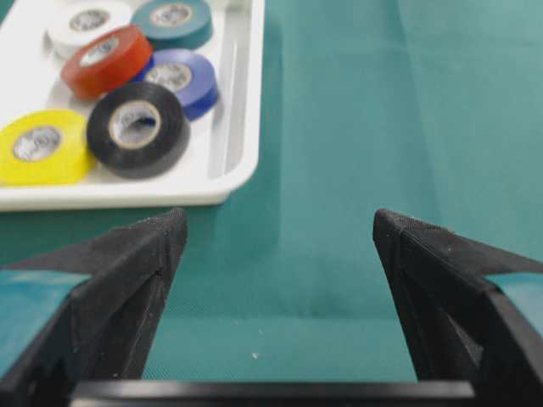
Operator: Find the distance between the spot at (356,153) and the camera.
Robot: 39.0 cm
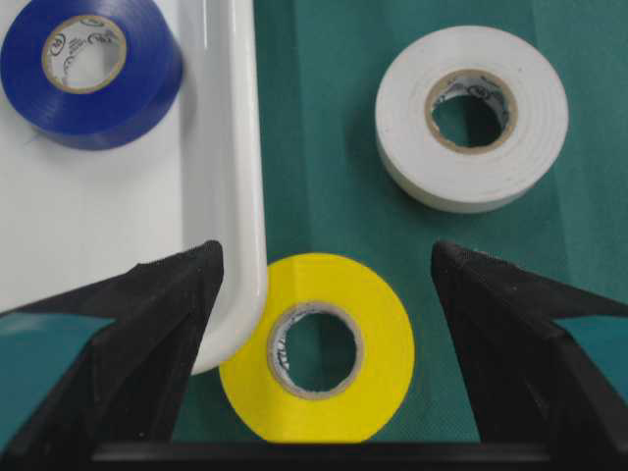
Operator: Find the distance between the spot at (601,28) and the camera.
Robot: 27.3 cm
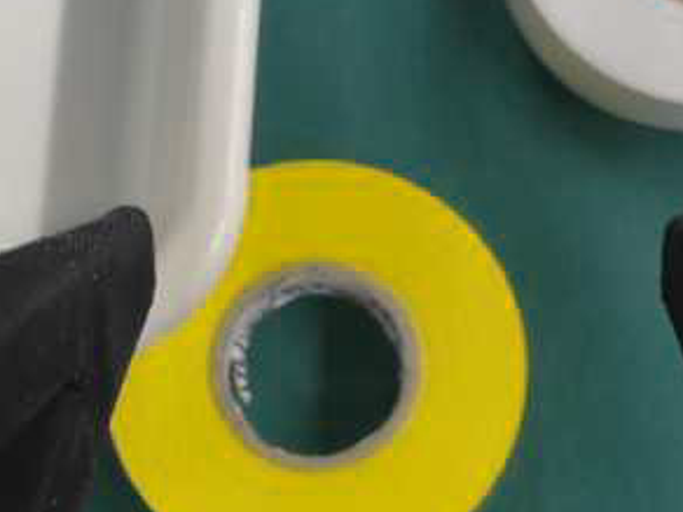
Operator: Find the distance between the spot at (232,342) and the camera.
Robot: 27.1 cm
